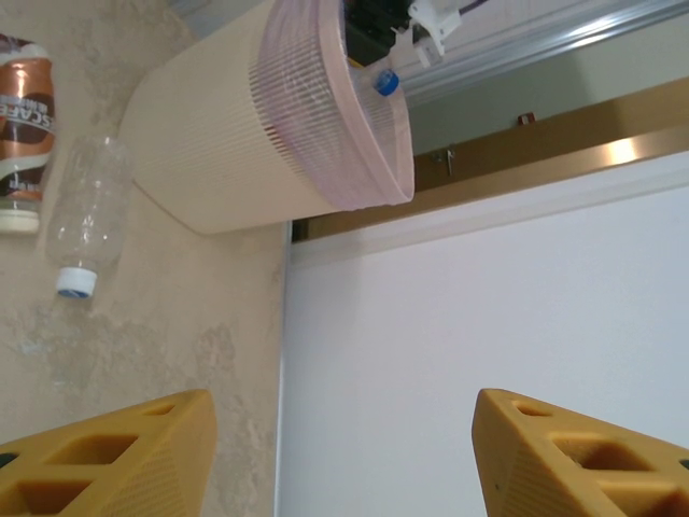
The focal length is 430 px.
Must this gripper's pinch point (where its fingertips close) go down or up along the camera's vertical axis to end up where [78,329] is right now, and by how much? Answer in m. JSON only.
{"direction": "down", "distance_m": 0.038}

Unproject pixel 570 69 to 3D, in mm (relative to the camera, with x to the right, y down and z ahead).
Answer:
(1355, -1107, 2497)

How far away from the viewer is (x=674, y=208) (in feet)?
2.17

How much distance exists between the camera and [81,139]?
42.4 centimetres

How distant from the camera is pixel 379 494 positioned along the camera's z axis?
66.3cm

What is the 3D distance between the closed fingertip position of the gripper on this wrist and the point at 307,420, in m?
0.72

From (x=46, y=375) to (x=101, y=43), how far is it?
1.276 feet

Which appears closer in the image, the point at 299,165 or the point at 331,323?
the point at 299,165

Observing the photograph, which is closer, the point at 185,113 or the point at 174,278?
the point at 185,113

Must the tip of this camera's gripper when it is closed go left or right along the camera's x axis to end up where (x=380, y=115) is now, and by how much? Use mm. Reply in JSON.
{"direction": "right", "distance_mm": 54}

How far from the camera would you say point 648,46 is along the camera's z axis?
2318 millimetres

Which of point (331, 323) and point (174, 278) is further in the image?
point (331, 323)

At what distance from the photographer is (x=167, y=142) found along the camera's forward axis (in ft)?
1.56

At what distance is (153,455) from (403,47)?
2.764ft

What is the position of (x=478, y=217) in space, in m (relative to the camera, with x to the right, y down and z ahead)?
(0.257, -0.073, 0.796)

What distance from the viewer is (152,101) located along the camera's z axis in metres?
0.48

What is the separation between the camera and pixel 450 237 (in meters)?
0.80

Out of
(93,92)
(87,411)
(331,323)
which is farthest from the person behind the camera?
(331,323)

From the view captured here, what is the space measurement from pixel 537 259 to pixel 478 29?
1.391 feet

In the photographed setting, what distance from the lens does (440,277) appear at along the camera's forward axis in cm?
77.6

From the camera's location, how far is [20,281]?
0.37m

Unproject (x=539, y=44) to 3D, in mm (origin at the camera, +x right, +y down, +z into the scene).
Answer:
(365, -389, 775)

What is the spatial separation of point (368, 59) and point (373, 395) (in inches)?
20.87

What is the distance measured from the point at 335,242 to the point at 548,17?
572 millimetres

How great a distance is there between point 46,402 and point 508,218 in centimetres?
71.9

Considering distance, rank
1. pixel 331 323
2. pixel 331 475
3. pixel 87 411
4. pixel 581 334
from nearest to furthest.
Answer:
pixel 87 411 → pixel 581 334 → pixel 331 475 → pixel 331 323

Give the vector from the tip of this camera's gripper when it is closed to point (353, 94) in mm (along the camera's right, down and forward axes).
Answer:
(10, -181, 292)
